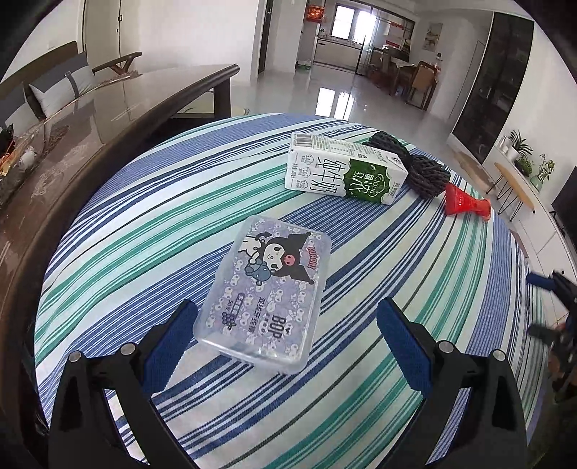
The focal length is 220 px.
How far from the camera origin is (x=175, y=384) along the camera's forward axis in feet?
0.32

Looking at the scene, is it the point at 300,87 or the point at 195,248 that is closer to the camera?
the point at 195,248

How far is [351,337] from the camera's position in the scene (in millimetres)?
133

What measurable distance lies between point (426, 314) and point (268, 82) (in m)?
2.92

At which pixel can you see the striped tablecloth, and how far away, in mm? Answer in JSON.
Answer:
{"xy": [152, 238], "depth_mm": 157}

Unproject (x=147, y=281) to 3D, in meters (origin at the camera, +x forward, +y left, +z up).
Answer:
(0.135, 0.102, -0.029)

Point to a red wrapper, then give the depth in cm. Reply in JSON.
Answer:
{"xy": [465, 206], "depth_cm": 22.4}

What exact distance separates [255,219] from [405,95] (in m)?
4.32

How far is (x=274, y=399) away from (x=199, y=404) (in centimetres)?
4.4

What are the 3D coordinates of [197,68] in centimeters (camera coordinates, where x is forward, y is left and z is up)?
(49.0, 28.5, 54.2)

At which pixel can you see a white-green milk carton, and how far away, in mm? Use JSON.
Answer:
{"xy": [343, 173], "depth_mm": 196}

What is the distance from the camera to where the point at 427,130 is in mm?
2166

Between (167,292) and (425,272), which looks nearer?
(167,292)

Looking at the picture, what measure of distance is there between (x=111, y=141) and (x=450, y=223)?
18.12 inches

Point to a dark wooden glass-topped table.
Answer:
(90, 123)

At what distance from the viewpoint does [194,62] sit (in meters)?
1.62

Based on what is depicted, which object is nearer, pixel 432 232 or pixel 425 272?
pixel 425 272

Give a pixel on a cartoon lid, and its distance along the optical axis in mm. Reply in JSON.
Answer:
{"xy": [267, 289], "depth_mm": 114}

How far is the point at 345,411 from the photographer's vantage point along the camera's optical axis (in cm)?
10.2

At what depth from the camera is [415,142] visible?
1715 mm

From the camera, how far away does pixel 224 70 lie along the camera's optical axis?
48.1 centimetres

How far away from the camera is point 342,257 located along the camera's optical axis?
6.77 inches
